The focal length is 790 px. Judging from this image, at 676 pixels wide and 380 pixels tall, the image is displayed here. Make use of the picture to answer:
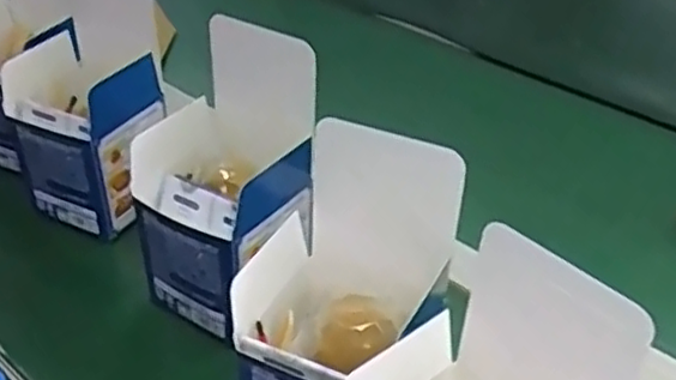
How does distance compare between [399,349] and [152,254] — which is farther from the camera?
[152,254]

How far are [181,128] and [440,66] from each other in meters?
0.325

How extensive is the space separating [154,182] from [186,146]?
0.117 ft

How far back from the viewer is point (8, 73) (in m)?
0.570

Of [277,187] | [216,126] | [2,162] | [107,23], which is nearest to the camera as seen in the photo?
[277,187]

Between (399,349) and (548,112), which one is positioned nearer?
(399,349)

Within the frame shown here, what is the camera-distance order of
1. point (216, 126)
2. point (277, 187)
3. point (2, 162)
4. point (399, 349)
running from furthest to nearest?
point (2, 162)
point (216, 126)
point (277, 187)
point (399, 349)

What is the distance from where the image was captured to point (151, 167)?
513mm

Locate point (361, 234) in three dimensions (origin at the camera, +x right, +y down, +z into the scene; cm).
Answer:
(1.2, 2.3, 41.7)

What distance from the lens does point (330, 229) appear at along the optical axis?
1.394 ft

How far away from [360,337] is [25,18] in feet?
1.645

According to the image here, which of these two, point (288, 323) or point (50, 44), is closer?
point (288, 323)

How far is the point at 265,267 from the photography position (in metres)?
0.414

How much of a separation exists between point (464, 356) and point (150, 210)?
0.712ft

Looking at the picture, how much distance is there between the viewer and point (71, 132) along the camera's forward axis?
0.571 metres

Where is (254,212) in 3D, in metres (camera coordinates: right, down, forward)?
(-0.050, 0.014, 0.471)

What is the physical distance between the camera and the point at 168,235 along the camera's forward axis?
0.494m

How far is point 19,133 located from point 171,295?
7.00 inches

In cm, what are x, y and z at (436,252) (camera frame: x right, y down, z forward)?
(5.0, 3.2, 40.2)

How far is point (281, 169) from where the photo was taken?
0.474m

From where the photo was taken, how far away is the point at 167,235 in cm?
49.3

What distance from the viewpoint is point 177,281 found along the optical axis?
0.516 meters

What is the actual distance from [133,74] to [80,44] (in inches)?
3.08
